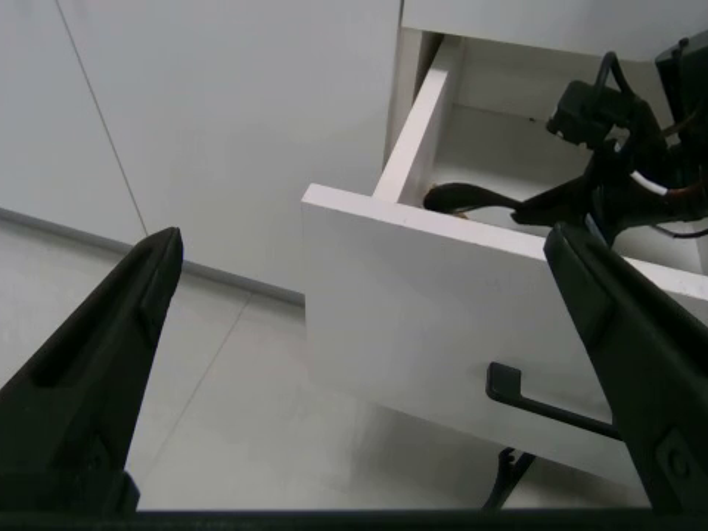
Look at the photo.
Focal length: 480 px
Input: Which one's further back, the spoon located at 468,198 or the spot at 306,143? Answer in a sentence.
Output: The more distant is the spot at 306,143.
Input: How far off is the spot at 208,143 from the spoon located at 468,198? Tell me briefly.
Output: Best guess: 0.329 meters.
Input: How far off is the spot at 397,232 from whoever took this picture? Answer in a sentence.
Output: It's roughly 0.276 meters from the lens.
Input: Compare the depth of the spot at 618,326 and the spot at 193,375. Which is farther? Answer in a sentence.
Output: The spot at 193,375 is further away.
